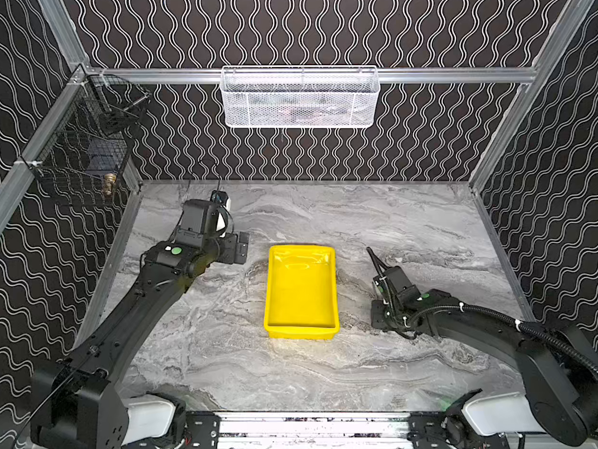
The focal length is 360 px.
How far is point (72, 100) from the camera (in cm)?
85.5
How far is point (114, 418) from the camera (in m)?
0.432
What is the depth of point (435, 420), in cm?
77.2
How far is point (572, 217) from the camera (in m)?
0.828
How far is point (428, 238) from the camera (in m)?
1.093
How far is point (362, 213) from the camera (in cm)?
115.6
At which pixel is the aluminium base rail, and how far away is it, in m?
(365, 433), 0.772 m
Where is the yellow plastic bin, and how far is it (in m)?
(302, 302), 0.930 m
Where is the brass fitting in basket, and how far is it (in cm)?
(109, 178), 82.9 cm
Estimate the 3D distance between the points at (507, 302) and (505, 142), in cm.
48.7
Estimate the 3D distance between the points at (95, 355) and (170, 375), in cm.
45.4
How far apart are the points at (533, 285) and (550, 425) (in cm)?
62.6
